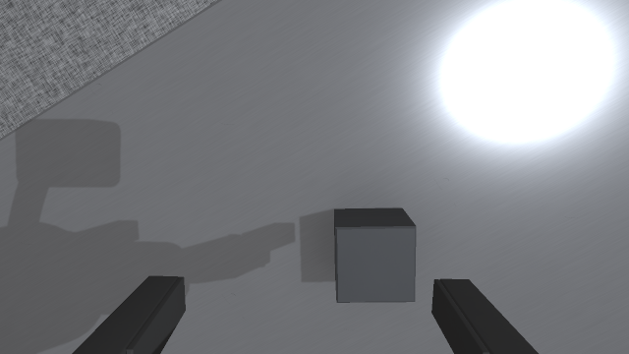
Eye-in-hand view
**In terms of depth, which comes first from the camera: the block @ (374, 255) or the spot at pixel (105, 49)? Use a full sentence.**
Looking at the block @ (374, 255) and the spot at pixel (105, 49), the camera sits closer to the block @ (374, 255).

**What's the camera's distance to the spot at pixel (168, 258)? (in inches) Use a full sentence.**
The camera is separated from the spot at pixel (168, 258) by 10.2 inches.

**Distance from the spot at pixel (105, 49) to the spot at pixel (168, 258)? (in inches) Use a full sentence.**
A straight line from the spot at pixel (168, 258) to the spot at pixel (105, 49) would be 28.8 inches long.

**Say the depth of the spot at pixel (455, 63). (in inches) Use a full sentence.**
The camera is separated from the spot at pixel (455, 63) by 9.2 inches.

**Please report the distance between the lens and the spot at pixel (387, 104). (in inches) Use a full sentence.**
The camera is separated from the spot at pixel (387, 104) by 9.4 inches.

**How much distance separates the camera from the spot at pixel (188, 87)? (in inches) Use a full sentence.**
The distance between the lens and the spot at pixel (188, 87) is 9.5 inches.

